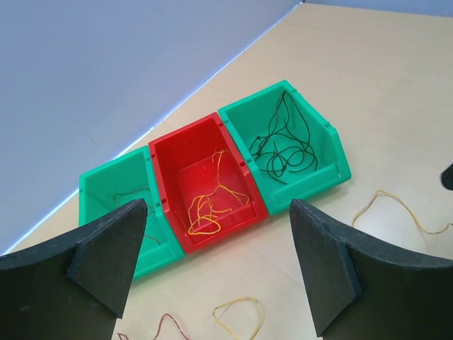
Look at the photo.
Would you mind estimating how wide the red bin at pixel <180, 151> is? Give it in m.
Roughly 0.119 m
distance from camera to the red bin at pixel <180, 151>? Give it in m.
Roughly 0.456 m
